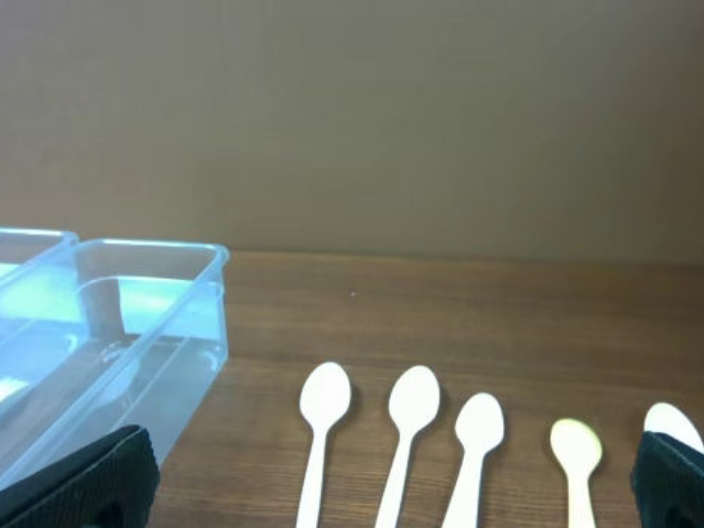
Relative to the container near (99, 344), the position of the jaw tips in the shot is lower.
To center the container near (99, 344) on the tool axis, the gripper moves 10.5 inches left and 6.7 inches down.
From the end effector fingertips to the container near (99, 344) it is 17.1 inches.
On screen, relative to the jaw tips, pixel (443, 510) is lower.
